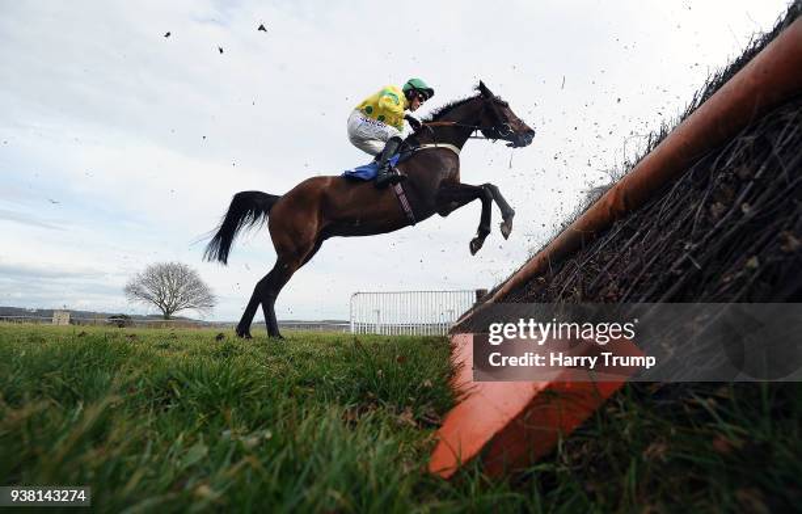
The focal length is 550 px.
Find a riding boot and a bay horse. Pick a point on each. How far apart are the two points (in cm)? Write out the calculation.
Riding boot: pixel (385, 165), depth ≈ 481.0 cm
Bay horse: pixel (370, 202), depth ≈ 485.0 cm
Gap across the image ≈ 34.6 cm
Depth gap = 485.0 - 481.0 = 4.0 cm
Distance = √(gap across the image² + depth gap²) = √(34.6² + 4.0²) = 34.8 cm
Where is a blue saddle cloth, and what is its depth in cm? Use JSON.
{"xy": [368, 169], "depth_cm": 483.3}
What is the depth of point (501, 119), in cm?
517.2
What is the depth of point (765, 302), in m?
1.460
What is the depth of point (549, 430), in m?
1.524
